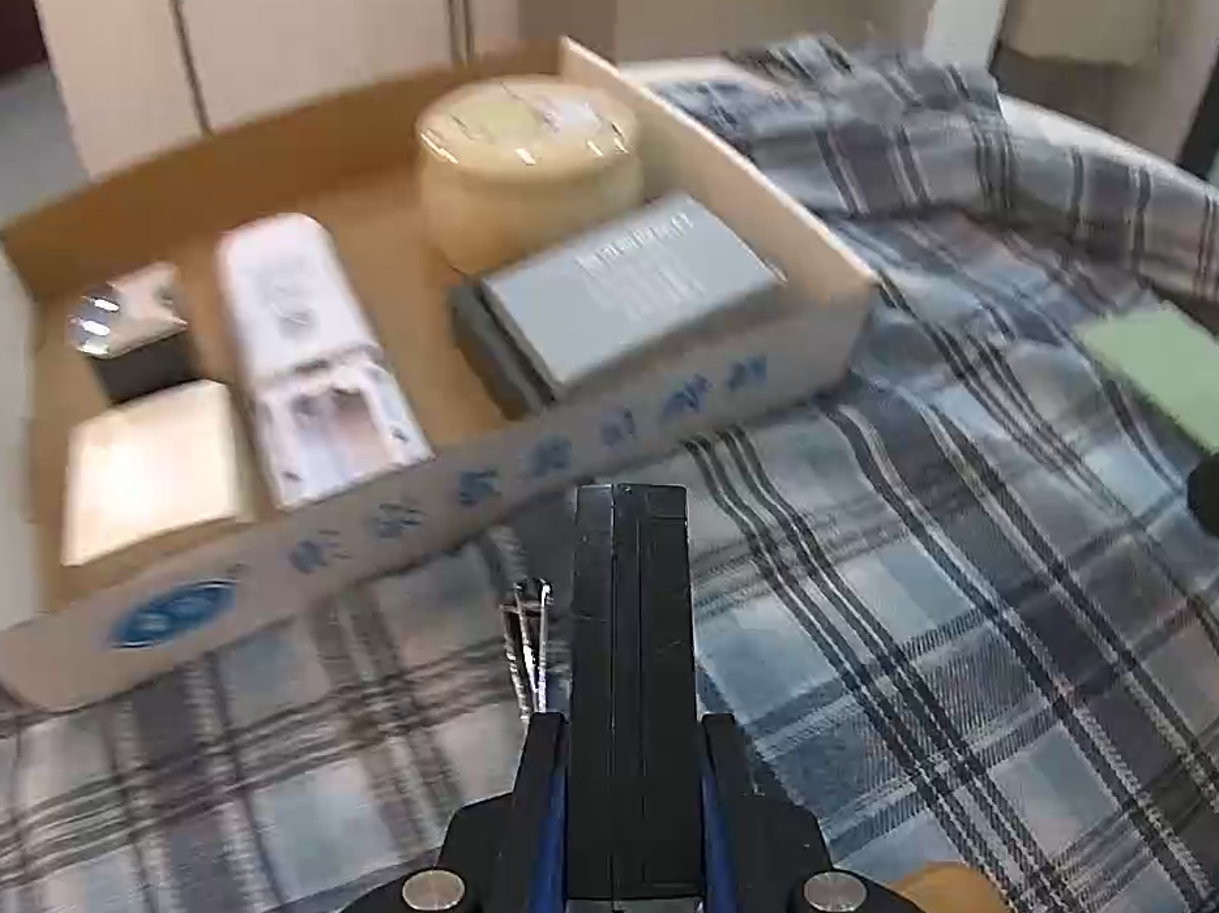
Pulled directly away from the camera, would the white square lead the way ahead of the long black block at pixel [629, 694]? Return JSON.
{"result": "yes"}
If the camera were level and pointing due south, would the white square be toward the west or east? Return JSON.
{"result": "east"}
Rotate the picture 90 degrees clockwise: which edge, bottom or top, is the white square now closer to? Return JSON.
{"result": "top"}
Does `assert z(the long black block at pixel [629, 694]) <= z(the white square)` pass, with z the distance along the camera's optical axis? Return JSON.
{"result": "yes"}
With the gripper at the image centre, which of its sides is less likely to bump the white remote, right or left? Return JSON.
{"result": "right"}
